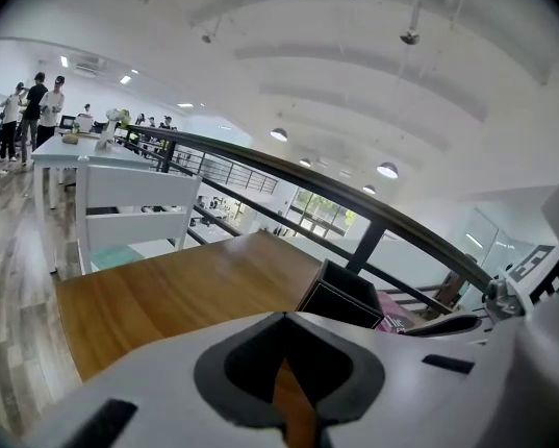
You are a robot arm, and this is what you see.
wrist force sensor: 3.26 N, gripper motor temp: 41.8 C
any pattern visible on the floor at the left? Yes, the floor has a greyish wood-plank pattern.
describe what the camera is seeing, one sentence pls A tilted wide-angle indoor view with the gripper at the bottom, a wooden tabletop with a dark open box on it, a railing behind, and people standing off to the left.
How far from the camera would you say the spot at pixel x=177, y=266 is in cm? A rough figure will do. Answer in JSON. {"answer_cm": 24}
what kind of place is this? It's a bright indoor space with white walls and a high curved ceiling.
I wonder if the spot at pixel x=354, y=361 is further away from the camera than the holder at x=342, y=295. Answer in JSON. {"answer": false}
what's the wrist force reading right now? The wrist force sensor reads 3.26 N.
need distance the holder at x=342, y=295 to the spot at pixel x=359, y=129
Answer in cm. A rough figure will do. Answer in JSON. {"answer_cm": 470}
